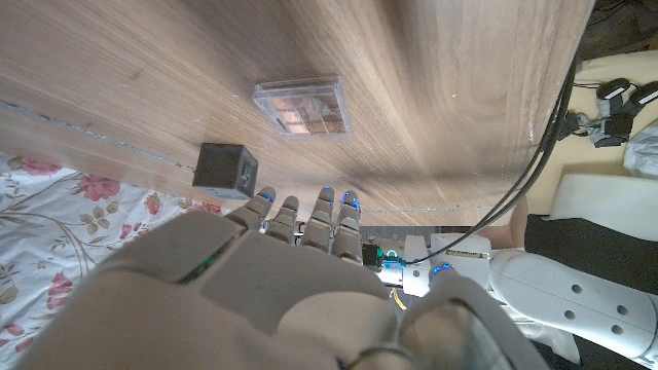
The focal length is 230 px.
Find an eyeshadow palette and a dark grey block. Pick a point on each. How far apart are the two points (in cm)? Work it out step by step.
Eyeshadow palette: at (301, 106), depth ≈ 19.1 cm
Dark grey block: at (227, 169), depth ≈ 27.5 cm
Gap in the image plane ≈ 10.8 cm
Depth gap = 27.5 - 19.1 = 8.4 cm
Straight-line distance = √(gap in the image plane² + depth gap²) = √(10.8² + 8.4²) = 13.7 cm
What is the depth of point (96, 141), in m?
0.313
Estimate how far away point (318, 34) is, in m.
0.136
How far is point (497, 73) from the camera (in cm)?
15.1
